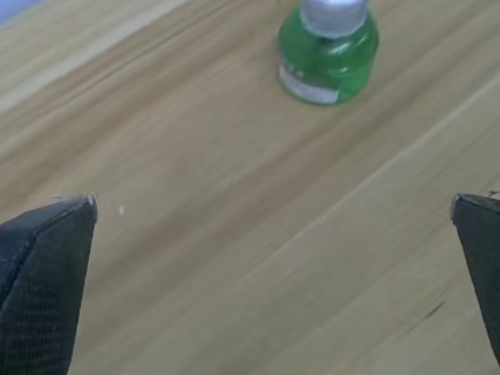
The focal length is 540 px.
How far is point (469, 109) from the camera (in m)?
0.245
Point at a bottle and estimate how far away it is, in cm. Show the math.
Location: (328, 38)
Opposite edges: (291, 14), (369, 14)
Size in the image = 369 - 291 = 78 px
Real size: about 3.2 cm
Depth = focal length * real size / size in the image = 540 * 3.2 / 78 = 22.2 cm
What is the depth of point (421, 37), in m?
0.269
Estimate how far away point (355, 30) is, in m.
0.222
